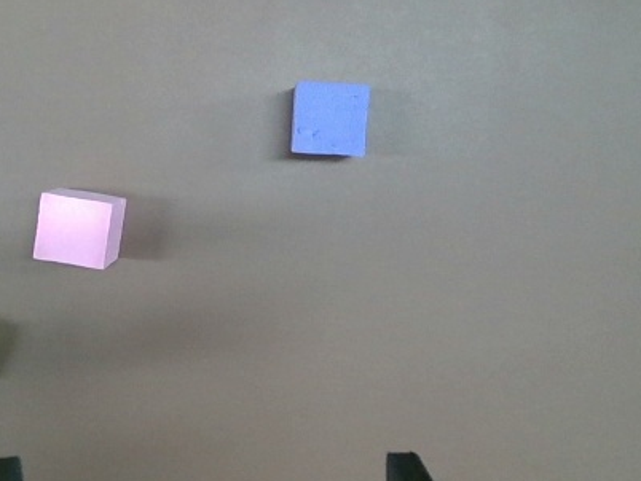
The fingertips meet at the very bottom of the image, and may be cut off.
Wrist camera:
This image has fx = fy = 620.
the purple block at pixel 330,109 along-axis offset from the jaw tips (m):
0.36
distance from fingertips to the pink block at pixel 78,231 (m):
0.39
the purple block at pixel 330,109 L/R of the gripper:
right
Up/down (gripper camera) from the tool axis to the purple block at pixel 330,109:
up
